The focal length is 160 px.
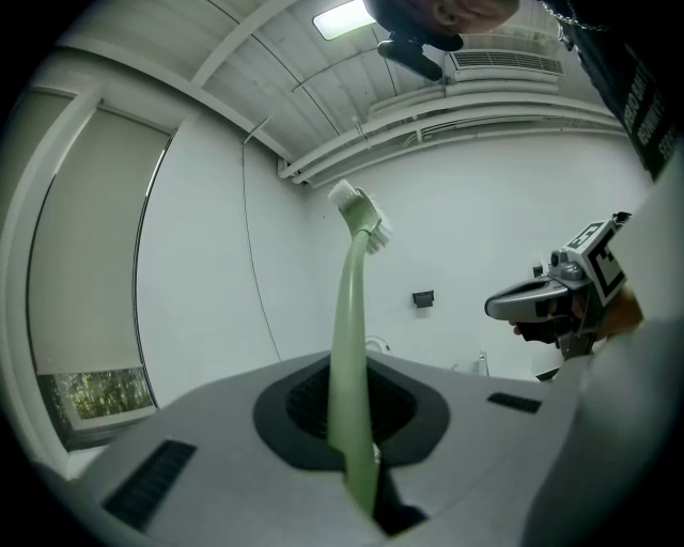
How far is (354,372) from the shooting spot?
8.6cm

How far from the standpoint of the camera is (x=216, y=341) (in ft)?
2.463

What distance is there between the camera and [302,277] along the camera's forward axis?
5.288ft

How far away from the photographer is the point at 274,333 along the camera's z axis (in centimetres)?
115.3

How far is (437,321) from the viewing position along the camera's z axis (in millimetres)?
1264

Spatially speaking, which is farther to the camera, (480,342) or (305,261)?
(305,261)

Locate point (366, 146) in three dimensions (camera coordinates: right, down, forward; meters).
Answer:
(0.223, -1.222, 1.314)

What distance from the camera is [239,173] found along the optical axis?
3.530ft

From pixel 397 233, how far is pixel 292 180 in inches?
50.43

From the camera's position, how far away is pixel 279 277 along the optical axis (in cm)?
132.9

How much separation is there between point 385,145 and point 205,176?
5.700 feet

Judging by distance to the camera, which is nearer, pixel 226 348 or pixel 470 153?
pixel 226 348

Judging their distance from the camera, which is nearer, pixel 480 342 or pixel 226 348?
pixel 226 348

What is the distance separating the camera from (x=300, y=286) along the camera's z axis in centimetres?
155.7

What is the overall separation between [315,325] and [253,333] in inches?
28.60

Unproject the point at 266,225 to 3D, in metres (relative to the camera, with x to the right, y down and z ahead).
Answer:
(-0.662, -0.410, 1.292)

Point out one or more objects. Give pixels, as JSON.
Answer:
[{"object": "handle", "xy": [350, 352]}]

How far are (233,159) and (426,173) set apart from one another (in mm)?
1775
